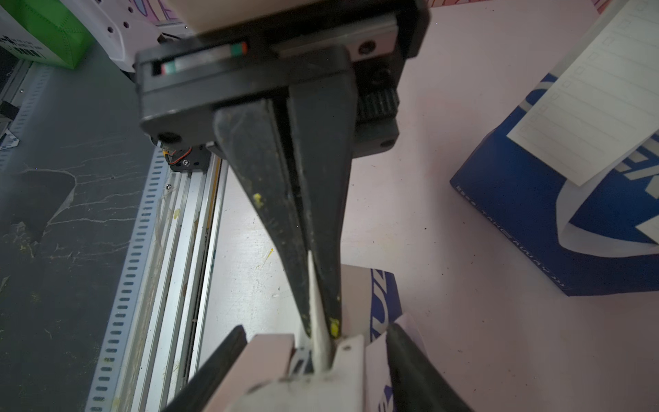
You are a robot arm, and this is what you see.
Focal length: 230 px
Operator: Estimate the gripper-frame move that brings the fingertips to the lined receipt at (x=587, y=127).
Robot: right: 22.2 cm, up: 5.6 cm and forward: 13.8 cm
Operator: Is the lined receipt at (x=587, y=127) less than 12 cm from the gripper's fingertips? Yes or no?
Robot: no
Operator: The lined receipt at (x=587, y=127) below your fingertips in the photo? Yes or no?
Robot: no
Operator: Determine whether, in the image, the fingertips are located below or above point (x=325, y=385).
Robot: above
